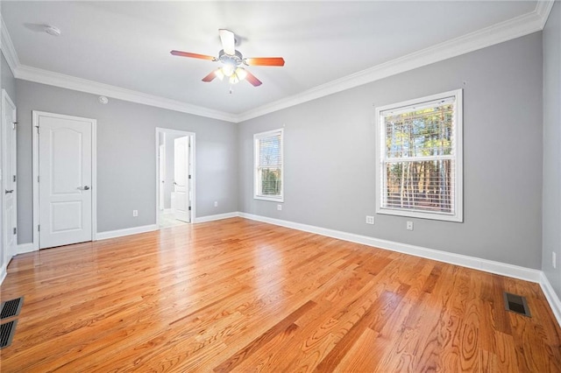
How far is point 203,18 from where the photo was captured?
240 centimetres

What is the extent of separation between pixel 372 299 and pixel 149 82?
4690 mm

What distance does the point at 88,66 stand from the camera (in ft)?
11.2

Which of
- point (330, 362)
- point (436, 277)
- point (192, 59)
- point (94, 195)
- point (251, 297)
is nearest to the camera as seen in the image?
point (330, 362)

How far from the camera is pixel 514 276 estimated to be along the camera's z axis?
2498mm

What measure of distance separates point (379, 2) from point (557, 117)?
1902 millimetres

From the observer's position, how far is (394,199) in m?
3.47

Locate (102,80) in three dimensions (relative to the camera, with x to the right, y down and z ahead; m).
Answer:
(-3.05, -1.83, 3.89)

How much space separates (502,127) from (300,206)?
324cm

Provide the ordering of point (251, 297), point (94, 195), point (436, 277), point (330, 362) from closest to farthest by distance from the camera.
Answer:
point (330, 362), point (251, 297), point (436, 277), point (94, 195)

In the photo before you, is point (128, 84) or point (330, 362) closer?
point (330, 362)

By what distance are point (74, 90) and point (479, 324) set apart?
6124mm

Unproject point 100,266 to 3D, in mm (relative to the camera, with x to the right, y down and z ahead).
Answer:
(-2298, 1023, 2885)

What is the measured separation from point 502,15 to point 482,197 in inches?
77.2

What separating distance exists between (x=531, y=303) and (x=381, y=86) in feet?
10.1

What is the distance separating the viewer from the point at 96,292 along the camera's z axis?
225cm

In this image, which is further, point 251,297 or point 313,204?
point 313,204

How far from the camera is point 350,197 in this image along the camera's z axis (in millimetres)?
3926

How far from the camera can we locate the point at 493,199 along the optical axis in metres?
2.65

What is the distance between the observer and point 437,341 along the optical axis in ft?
5.15

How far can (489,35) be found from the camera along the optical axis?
8.57 feet

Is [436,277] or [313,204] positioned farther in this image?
[313,204]

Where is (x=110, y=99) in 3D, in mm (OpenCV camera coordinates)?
(-3190, -1632, 4230)
